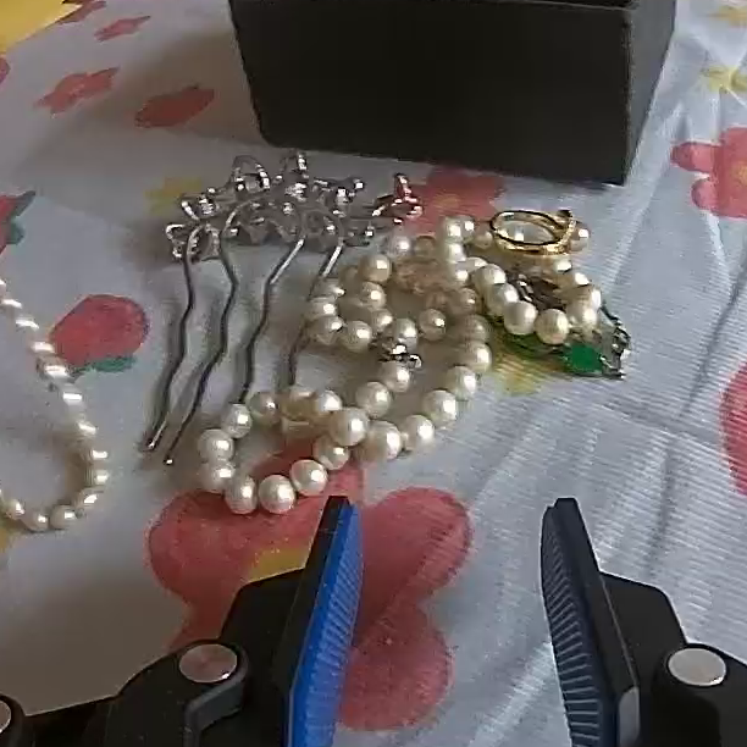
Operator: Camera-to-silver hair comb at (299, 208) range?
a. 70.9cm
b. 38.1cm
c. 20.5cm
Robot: c
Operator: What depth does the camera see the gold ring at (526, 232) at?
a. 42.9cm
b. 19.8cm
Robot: b
